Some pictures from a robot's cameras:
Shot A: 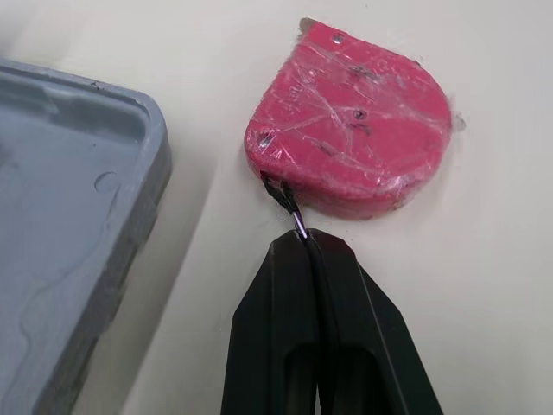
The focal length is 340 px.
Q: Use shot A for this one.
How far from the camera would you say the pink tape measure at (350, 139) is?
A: 100 millimetres
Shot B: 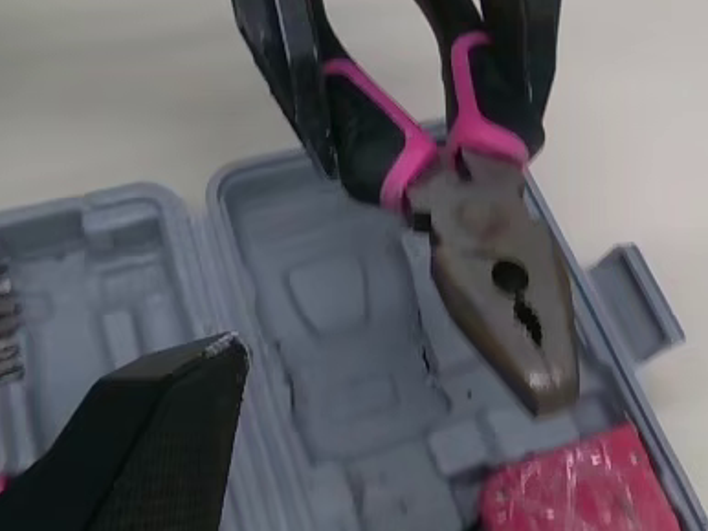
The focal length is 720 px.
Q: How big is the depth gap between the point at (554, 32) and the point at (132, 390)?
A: 88 millimetres
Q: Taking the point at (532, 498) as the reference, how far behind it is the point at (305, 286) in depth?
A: 47 millimetres
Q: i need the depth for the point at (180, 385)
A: 79 millimetres
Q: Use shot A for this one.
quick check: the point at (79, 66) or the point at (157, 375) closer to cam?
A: The point at (157, 375)
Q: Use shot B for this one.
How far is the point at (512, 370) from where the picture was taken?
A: 131 millimetres
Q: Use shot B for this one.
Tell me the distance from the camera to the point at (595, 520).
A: 208 millimetres
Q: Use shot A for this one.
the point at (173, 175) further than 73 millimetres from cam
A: Yep
